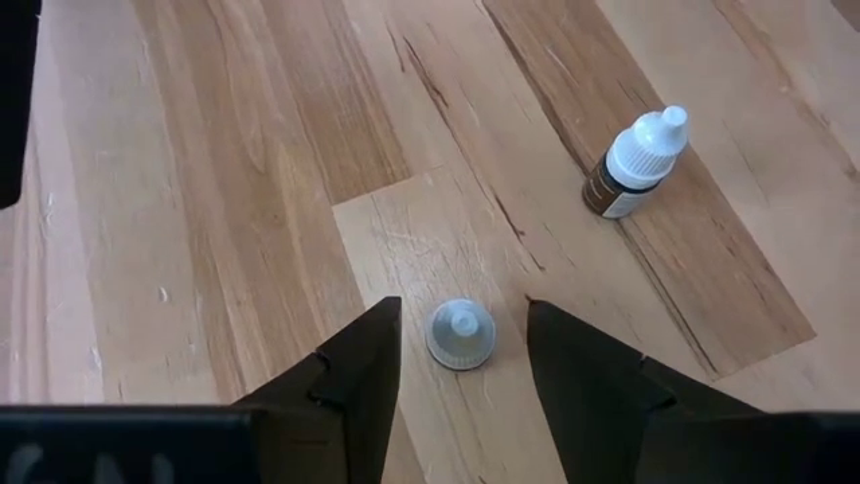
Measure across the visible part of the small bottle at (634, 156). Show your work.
Actual span ≈ 1.7 cm
Endpoints: (616, 139), (660, 181)
Span in the image = √((660 − 616)² + (181 − 139)²) = 61 px
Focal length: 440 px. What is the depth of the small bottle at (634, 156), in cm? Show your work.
Depth = focal length × actual span / span in the image = 440 × 1.7 / 61 = 12.3 cm
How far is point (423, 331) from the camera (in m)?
0.14
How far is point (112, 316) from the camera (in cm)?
14.6
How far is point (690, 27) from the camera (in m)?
0.18
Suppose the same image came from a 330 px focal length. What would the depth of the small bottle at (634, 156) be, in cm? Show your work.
Depth = focal length × actual span / span in the image = 330 × 1.7 / 61 = 9.2 cm
